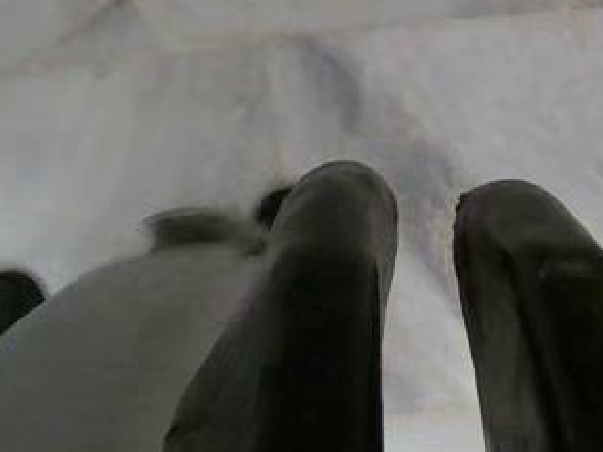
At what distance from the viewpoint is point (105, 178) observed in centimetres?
67.6

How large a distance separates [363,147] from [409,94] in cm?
5.9

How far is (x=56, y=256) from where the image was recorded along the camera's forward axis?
690 mm

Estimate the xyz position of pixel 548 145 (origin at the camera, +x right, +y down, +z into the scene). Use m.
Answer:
(0.208, -0.068, 0.635)

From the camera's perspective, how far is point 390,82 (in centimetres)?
64.1

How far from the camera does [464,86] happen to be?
63.5 centimetres

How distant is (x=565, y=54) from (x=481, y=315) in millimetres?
596

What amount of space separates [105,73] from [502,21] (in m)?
0.337

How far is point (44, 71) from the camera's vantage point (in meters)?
0.668

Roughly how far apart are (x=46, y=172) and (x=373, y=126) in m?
0.280

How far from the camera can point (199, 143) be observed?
26.16 inches

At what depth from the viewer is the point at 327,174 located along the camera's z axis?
0.382ft

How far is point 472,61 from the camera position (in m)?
0.631

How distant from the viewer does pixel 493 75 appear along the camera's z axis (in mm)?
631

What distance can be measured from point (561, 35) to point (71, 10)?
1.354 ft

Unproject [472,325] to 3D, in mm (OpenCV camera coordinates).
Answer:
(19, 11, 87)

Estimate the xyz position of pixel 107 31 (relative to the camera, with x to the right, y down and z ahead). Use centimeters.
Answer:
(-16.3, -16.5, 65.8)
